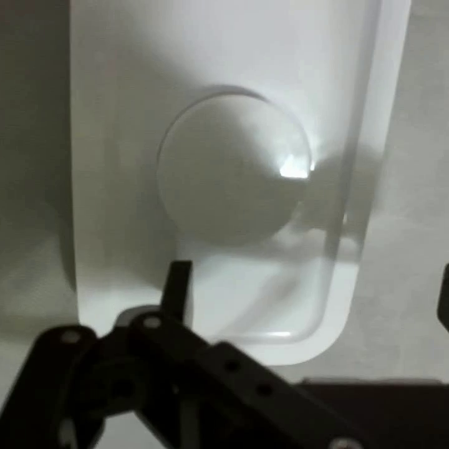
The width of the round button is 6.2 centimeters.
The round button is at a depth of 18.4 centimeters.
